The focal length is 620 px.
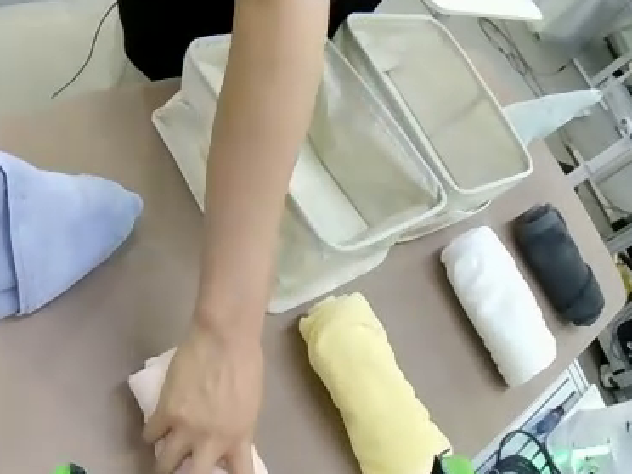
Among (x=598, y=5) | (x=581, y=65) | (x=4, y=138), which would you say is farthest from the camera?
(x=581, y=65)

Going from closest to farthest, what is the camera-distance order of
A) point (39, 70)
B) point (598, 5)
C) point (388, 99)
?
point (388, 99) < point (39, 70) < point (598, 5)

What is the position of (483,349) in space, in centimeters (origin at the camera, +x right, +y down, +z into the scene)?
(23.4, 15.0, 82.6)

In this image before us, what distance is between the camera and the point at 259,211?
0.47 metres

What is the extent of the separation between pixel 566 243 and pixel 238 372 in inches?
26.25

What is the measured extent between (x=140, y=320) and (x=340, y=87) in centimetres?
37.9

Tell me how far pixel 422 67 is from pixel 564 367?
0.52 metres

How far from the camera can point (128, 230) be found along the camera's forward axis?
584mm

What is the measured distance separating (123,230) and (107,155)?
11.5cm

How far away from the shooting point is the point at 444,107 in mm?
933

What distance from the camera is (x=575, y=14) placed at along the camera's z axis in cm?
374.7

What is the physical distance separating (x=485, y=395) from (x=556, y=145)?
8.868 ft

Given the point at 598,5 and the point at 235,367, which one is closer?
the point at 235,367

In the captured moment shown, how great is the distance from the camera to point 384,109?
2.405 ft

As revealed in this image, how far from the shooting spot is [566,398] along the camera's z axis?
43.89 inches

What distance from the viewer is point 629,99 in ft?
11.99

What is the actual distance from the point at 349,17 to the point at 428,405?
499mm

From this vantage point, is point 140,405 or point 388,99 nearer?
point 140,405

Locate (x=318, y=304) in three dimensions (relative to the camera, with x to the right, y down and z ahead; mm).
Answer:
(3, 72, 652)

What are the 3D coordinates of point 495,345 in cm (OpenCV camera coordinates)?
(23.9, 13.8, 78.4)

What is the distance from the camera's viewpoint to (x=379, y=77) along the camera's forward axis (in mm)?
746

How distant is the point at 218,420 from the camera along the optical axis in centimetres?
45.0

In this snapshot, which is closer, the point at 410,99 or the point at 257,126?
the point at 257,126
